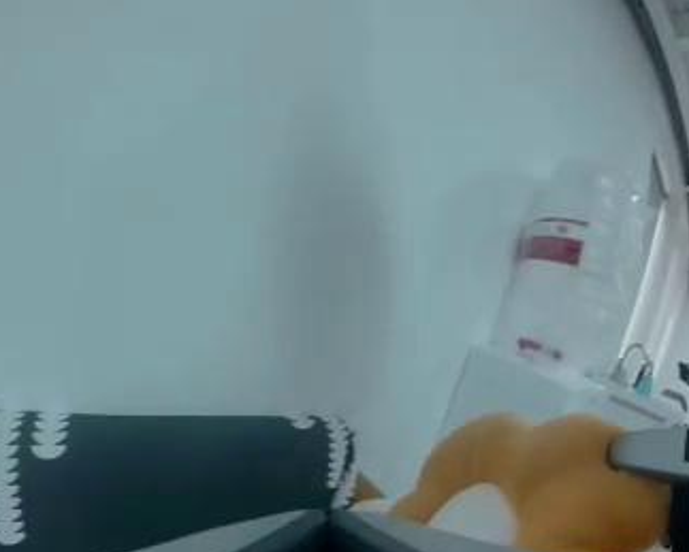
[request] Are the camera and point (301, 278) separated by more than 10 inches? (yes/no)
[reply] yes
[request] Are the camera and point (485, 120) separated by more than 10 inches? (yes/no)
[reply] yes
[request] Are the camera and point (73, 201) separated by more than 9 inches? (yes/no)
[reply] yes
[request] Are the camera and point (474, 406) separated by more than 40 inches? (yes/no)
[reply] no
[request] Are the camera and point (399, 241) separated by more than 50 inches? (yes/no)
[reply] no
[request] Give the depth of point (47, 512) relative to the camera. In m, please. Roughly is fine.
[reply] 0.26
